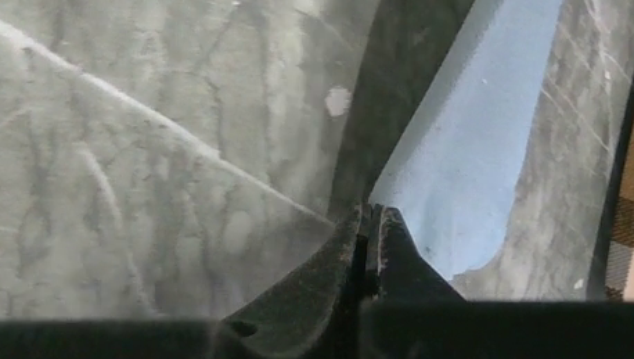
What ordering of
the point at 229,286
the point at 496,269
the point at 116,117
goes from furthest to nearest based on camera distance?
the point at 496,269, the point at 229,286, the point at 116,117

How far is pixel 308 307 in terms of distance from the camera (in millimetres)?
85

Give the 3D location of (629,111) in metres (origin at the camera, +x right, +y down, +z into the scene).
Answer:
(0.117, -0.025, 0.211)

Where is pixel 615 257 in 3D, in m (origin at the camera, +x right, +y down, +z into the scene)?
(0.108, 0.028, 0.206)

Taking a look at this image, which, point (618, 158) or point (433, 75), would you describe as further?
point (618, 158)

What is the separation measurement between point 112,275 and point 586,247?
166 mm

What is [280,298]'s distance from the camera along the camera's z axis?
0.089 m

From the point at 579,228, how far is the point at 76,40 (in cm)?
17.4

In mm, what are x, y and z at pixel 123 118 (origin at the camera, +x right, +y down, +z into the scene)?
(-39, -13, 128)

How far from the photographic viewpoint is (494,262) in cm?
19.3

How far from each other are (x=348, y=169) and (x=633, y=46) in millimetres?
125

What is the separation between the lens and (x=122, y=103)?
127mm

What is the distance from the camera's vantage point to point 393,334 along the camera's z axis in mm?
33

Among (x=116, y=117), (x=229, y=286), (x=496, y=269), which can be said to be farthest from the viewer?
(x=496, y=269)

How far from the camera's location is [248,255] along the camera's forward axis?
14.9 cm

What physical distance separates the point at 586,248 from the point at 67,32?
186mm

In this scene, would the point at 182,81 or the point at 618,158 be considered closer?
the point at 182,81

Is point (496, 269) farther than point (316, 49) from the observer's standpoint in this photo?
Yes

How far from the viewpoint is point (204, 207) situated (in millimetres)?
141

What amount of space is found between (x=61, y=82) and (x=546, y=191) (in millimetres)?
150

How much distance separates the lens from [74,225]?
0.129 meters

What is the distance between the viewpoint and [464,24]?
0.158m

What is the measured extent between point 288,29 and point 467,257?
9.1 cm
